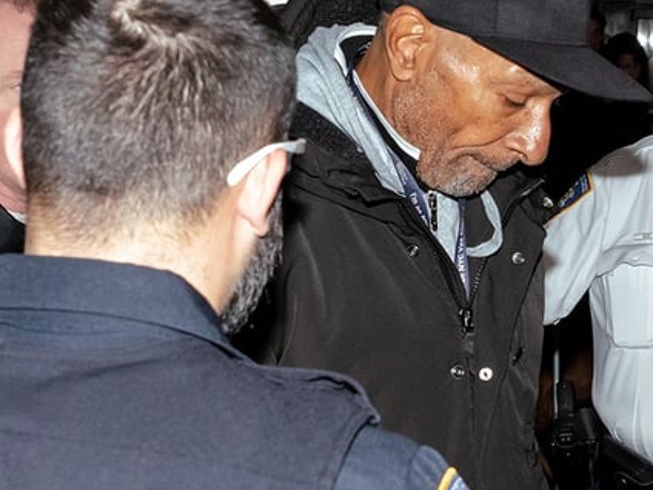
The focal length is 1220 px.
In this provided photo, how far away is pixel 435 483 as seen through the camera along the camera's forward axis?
3.26 feet

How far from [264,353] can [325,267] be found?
159 millimetres

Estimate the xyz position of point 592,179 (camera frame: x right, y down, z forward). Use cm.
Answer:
(59, -15, 269)

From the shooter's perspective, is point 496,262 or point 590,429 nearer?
point 496,262

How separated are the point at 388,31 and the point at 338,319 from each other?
44cm

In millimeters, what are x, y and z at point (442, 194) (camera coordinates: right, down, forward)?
(193, -83, 2020)

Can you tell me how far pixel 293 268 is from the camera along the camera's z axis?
1.83 metres

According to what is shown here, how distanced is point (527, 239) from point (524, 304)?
0.11 meters

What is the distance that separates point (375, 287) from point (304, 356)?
157 mm

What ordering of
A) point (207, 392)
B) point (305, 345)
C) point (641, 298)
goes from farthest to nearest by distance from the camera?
1. point (641, 298)
2. point (305, 345)
3. point (207, 392)

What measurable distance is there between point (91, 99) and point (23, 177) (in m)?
0.12

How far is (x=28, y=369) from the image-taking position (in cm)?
99

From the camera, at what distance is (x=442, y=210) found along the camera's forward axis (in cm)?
204

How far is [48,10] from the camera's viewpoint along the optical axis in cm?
109

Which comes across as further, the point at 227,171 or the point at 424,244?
the point at 424,244

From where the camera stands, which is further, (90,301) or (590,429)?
(590,429)

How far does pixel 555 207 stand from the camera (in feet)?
7.87

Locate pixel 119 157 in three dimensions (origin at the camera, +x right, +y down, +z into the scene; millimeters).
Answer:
(-171, -72, 1031)

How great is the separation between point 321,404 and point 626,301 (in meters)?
1.69

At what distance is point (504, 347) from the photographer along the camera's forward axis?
1.95 meters

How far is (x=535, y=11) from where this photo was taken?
5.64ft

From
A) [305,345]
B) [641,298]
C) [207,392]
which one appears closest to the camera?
[207,392]

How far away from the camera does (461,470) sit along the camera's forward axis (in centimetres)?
190
